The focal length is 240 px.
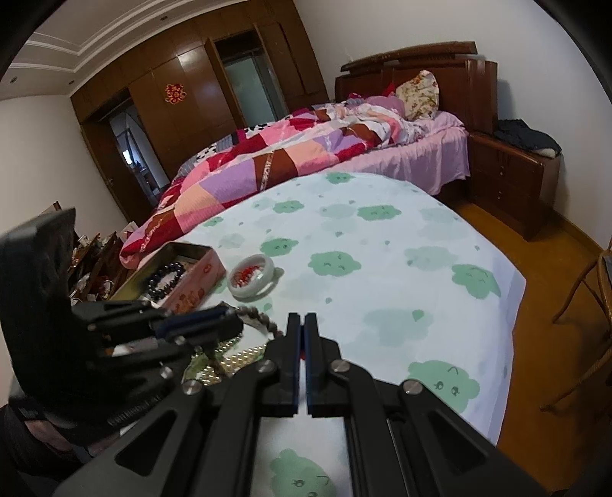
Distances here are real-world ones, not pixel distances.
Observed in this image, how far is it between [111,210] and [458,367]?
12.176 feet

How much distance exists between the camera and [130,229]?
101.62 inches

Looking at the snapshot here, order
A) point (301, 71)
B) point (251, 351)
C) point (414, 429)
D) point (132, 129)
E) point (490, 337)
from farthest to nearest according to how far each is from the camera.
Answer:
point (132, 129), point (301, 71), point (251, 351), point (490, 337), point (414, 429)

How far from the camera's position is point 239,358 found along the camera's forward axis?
8.69 inches

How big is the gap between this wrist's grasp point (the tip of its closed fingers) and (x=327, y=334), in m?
0.11

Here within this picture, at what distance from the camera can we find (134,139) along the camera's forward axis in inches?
125.36

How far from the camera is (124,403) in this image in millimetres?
71

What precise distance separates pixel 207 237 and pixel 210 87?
3164mm

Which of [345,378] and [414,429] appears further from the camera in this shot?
[345,378]

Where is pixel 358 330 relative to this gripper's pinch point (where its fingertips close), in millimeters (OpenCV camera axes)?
(58, 31, 87)

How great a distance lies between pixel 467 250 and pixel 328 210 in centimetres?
24.1

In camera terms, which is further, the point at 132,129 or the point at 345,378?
the point at 132,129

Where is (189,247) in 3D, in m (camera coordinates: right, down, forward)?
(-0.197, -0.025, 0.390)

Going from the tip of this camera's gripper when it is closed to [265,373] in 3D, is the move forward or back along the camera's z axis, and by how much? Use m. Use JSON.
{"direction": "back", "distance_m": 0.055}

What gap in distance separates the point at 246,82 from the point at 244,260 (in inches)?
161.97

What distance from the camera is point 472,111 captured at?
0.88 metres

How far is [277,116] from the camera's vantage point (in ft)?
11.23

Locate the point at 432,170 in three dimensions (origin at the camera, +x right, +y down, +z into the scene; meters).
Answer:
(0.692, -0.469, 1.004)

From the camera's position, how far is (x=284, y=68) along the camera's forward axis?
2.44m

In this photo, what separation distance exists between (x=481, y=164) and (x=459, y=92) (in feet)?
1.58

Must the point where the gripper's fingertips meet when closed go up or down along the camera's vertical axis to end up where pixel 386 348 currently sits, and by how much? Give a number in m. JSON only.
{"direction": "down", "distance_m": 0.042}

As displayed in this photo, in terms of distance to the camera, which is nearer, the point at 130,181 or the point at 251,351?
the point at 251,351

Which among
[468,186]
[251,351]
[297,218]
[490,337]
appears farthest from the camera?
[468,186]

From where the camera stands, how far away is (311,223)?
0.39m

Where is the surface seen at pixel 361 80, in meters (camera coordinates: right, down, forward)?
(0.627, -1.807, 1.769)

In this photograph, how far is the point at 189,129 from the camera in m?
2.62

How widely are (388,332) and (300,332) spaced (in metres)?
0.13
